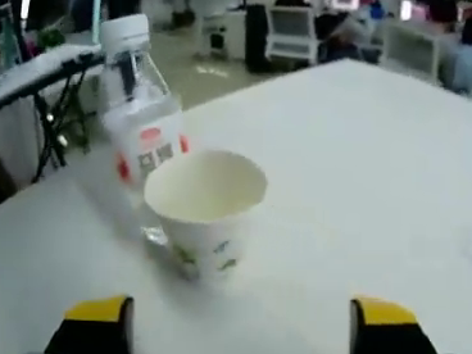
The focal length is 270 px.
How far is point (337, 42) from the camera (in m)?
2.225
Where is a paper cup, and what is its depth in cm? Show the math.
Pixel: (203, 193)
Edges: (186, 155), (242, 256)
Size in pixels = sqrt((242 - 186)**2 + (256 - 155)**2) = 115 px
Actual size ~ 7.6 cm
Depth = focal length * actual size / size in pixels = 270 * 7.6 / 115 = 17.8 cm
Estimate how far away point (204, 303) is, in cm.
18.0
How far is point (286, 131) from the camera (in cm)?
37.6
